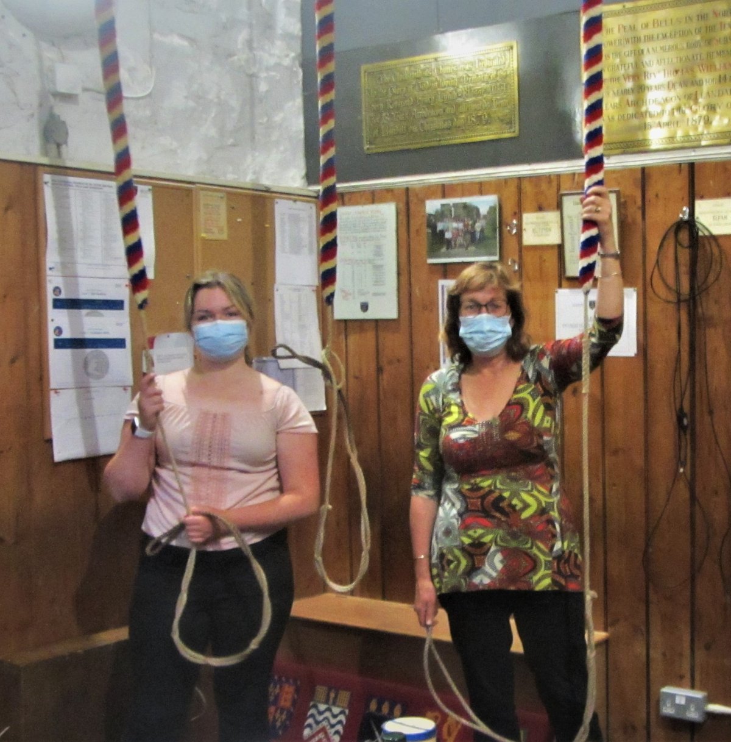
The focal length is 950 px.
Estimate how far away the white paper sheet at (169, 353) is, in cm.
267.0
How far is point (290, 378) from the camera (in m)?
3.016
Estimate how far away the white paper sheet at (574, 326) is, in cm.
273.4
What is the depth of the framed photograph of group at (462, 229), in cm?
289.8
